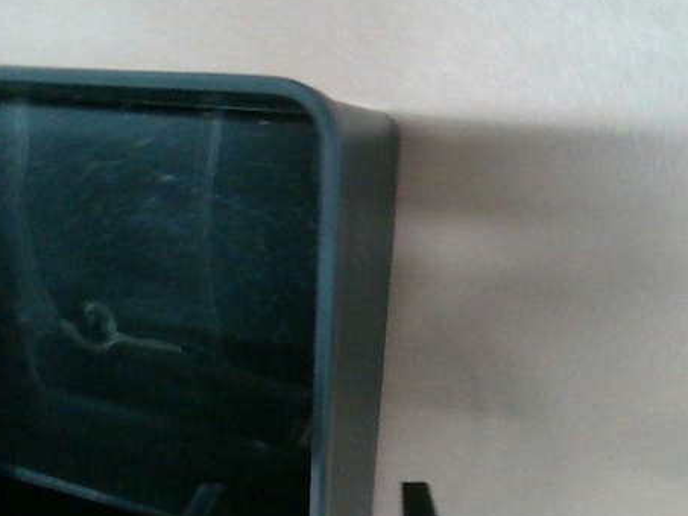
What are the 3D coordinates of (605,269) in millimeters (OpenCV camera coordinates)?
(96, 4, 215)

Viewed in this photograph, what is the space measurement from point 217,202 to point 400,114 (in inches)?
3.47

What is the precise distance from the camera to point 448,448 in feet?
0.833

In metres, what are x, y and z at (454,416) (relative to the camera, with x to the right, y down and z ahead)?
(0.048, 0.069, 0.249)

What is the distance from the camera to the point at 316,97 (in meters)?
0.140

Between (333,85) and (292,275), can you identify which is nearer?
(333,85)

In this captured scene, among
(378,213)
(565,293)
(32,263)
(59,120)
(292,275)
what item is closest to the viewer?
(378,213)

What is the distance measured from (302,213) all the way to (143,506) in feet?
0.638

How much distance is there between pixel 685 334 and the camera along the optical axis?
0.211 m

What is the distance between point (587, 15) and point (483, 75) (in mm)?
38

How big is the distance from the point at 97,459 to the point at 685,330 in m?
0.299

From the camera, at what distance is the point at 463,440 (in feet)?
0.822

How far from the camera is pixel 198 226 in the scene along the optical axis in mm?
265

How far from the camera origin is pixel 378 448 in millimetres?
265

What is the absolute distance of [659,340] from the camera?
21.4 cm

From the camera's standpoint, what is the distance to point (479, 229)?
0.227 metres

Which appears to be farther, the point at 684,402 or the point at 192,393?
the point at 192,393

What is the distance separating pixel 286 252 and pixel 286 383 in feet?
0.205

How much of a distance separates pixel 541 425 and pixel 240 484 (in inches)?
6.00

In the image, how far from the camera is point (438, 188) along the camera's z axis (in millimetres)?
229

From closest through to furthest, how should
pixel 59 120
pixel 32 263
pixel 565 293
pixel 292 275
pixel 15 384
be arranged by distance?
pixel 565 293 → pixel 292 275 → pixel 59 120 → pixel 32 263 → pixel 15 384

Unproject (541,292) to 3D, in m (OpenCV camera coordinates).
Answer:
(0.076, 0.013, 0.225)

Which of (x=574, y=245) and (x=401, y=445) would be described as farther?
(x=401, y=445)
